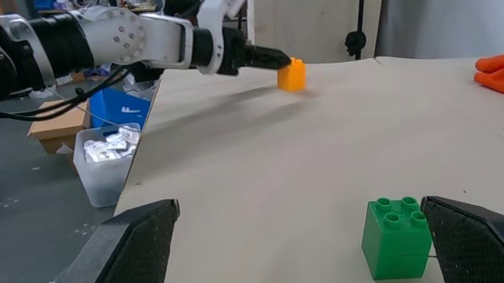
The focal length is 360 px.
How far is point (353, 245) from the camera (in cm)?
24.4
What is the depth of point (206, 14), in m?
0.421
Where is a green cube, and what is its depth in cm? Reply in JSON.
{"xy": [396, 244], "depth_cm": 20.5}
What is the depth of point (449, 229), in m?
0.088
